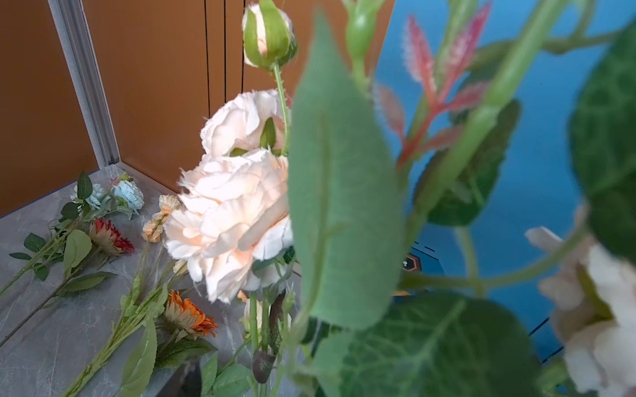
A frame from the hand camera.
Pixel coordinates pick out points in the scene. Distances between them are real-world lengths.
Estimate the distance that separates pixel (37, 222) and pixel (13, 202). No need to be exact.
12 centimetres.
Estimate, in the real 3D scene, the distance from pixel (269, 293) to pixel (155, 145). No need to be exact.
63 centimetres.
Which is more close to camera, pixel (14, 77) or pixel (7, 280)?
Pixel (7, 280).
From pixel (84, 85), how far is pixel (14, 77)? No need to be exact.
12 centimetres.
